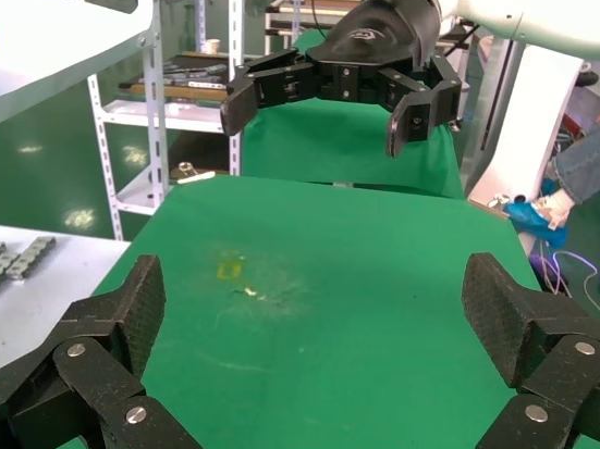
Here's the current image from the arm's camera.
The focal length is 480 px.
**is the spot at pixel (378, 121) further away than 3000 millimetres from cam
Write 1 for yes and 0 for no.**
0

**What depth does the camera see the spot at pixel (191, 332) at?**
Its depth is about 558 millimetres.

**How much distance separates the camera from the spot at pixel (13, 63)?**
Roughly 507 millimetres from the viewpoint.

